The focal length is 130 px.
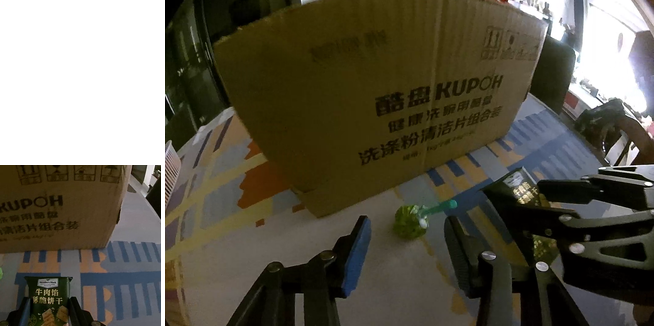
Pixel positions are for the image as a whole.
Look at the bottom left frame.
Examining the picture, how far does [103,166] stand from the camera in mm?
81

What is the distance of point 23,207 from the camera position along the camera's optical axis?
103 mm

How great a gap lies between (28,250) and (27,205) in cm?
7.9

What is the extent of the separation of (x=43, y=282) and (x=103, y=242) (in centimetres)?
9.2

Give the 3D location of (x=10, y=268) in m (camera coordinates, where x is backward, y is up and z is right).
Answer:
(-0.149, -0.029, -0.094)

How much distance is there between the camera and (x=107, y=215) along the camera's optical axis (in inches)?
4.89

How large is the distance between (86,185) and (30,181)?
4.3 centimetres

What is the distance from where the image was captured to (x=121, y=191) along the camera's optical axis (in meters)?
0.10

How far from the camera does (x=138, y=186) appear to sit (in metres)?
2.08

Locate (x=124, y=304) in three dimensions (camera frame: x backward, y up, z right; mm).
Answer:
(-134, -66, 56)

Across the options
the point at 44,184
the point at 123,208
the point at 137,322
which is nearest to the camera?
the point at 44,184

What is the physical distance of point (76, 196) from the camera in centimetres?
10.2

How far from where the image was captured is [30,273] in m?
0.15

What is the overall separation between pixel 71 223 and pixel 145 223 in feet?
0.56

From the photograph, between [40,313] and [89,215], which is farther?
[89,215]

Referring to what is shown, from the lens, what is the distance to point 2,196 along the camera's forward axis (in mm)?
87

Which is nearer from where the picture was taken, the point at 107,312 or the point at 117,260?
the point at 107,312

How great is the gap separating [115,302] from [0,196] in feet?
0.53

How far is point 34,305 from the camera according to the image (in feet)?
0.32

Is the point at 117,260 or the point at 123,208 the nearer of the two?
the point at 117,260

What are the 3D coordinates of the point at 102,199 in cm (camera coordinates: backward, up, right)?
(-10.7, 4.1, 2.1)

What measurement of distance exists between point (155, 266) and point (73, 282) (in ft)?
0.42

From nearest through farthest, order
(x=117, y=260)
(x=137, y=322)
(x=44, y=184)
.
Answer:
(x=44, y=184)
(x=137, y=322)
(x=117, y=260)
